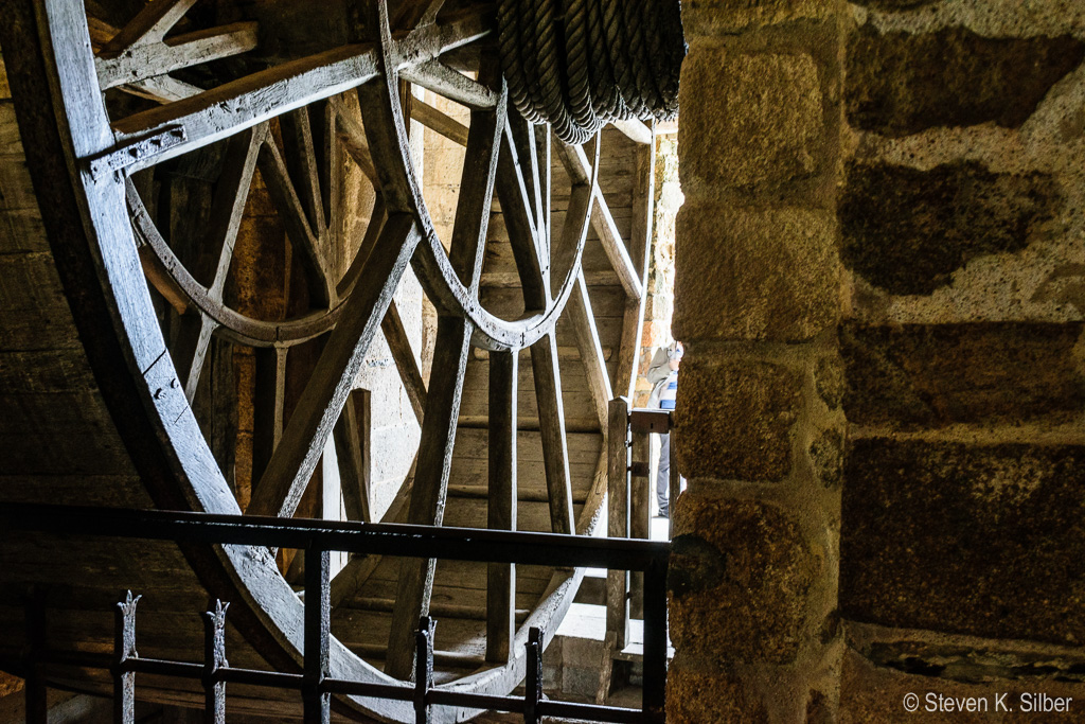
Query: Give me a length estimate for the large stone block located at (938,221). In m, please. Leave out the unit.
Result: 0.54
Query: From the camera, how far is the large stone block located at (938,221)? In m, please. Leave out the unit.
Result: 3.15
